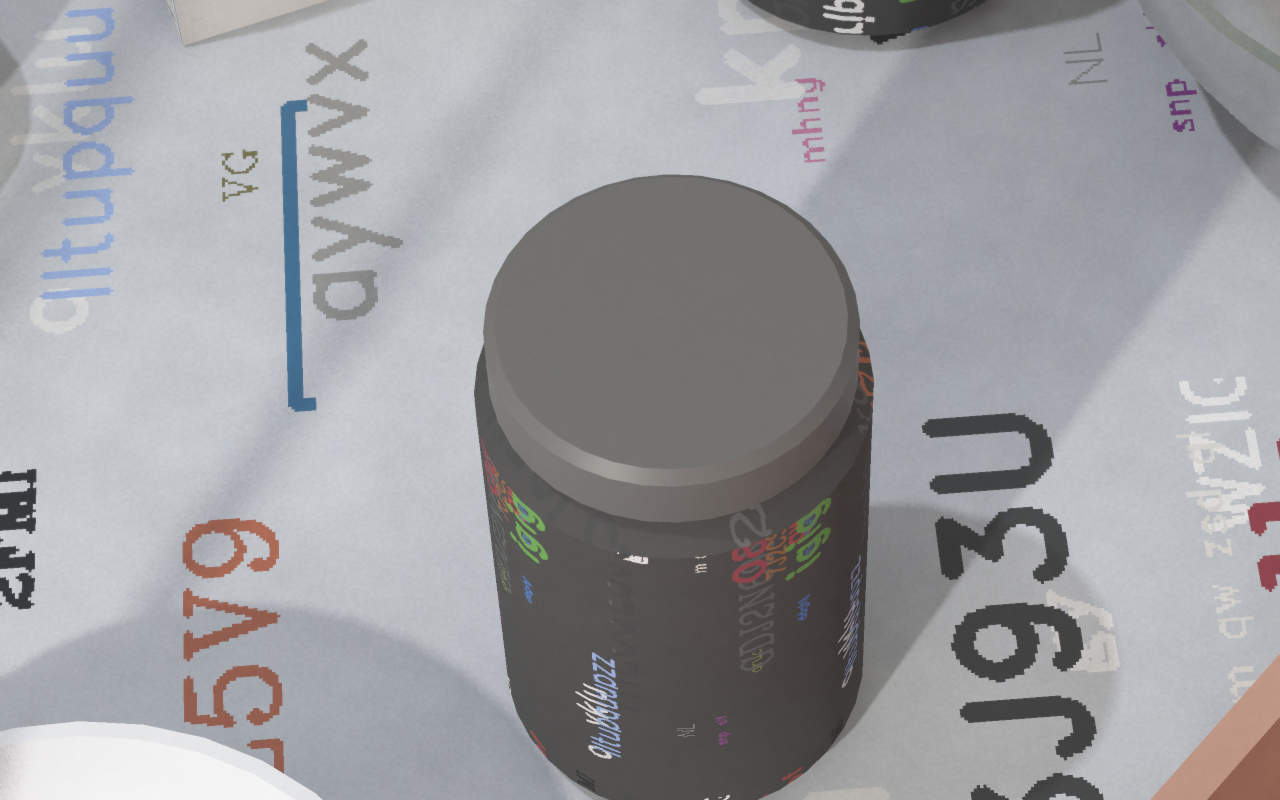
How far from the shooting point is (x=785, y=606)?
2.115 feet

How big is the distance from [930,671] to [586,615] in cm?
9.9

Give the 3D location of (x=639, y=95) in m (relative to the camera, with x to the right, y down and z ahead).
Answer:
(0.000, -0.063, 0.795)

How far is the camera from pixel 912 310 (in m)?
0.764

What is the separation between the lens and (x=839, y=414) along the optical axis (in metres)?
0.619

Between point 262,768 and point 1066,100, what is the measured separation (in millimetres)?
230

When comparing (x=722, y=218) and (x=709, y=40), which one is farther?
(x=709, y=40)

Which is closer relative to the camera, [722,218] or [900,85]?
[722,218]

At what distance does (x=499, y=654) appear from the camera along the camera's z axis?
0.724 metres

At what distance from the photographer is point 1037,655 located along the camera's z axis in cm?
72.0

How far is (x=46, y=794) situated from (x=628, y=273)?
0.501 ft

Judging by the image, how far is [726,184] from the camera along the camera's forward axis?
2.089ft

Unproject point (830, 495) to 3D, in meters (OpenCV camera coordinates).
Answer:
(0.031, 0.016, 0.627)

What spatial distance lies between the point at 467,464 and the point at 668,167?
3.21 inches

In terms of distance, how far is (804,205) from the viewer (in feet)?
2.555

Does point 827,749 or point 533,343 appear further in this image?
point 827,749

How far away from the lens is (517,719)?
71.6cm

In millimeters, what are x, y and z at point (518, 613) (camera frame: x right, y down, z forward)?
(-21, 37, 667)

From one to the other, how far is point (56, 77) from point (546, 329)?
0.217 metres

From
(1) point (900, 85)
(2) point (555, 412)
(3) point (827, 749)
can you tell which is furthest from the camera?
(1) point (900, 85)

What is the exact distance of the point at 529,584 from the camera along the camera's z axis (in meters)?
0.651

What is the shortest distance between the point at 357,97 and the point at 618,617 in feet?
0.637

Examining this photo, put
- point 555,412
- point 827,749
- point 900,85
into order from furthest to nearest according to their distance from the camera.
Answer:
point 900,85
point 827,749
point 555,412
